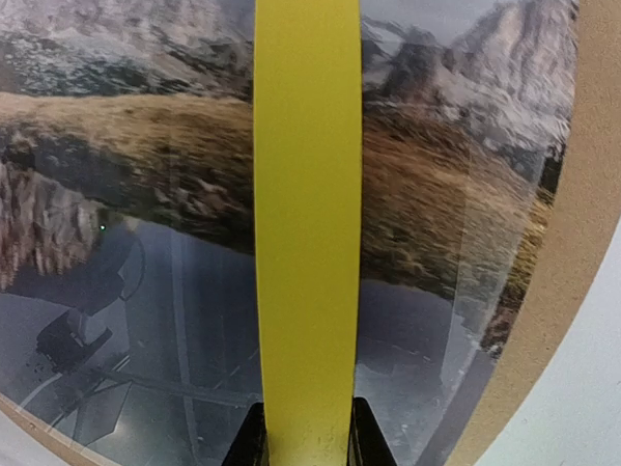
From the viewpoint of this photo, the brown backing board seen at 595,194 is 3.6 in away.
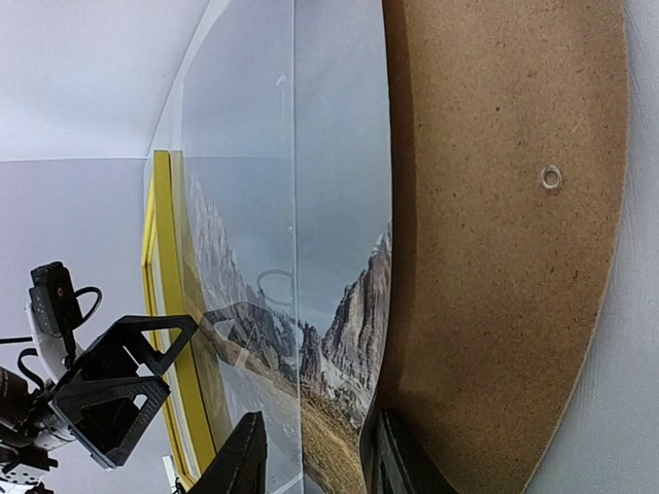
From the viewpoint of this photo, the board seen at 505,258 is 2.6 in away.
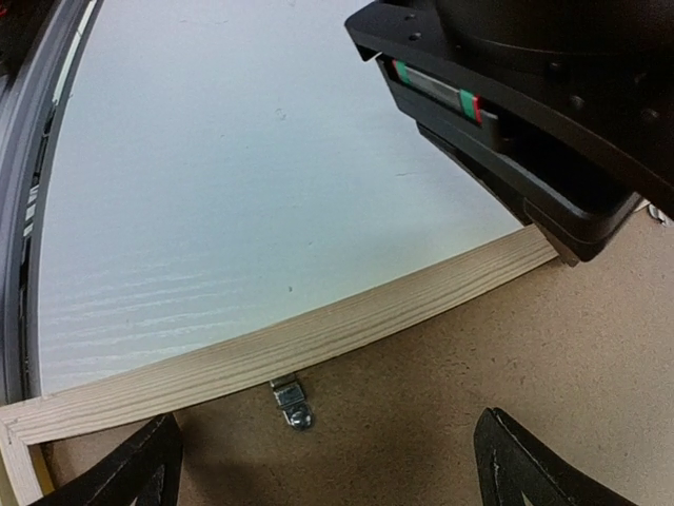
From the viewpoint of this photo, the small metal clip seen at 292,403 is 4.4 in away.
